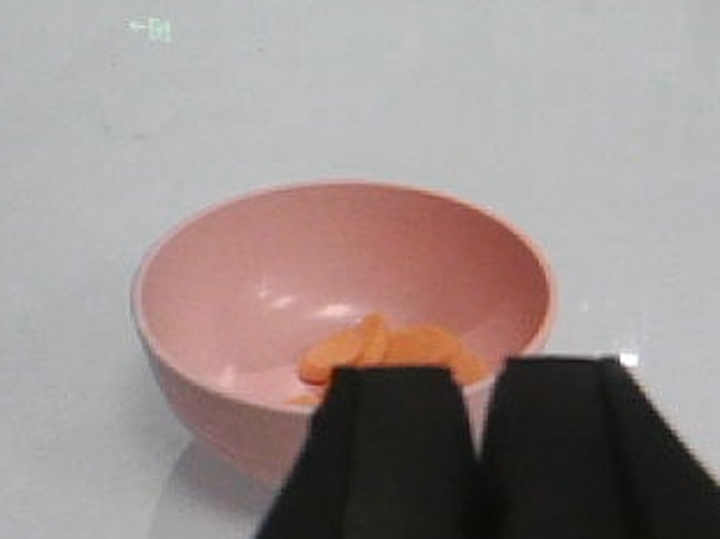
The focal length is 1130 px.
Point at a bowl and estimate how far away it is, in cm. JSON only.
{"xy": [263, 272], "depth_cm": 42.8}
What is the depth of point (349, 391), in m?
0.108
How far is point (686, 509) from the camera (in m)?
0.088
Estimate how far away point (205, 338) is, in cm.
40.0
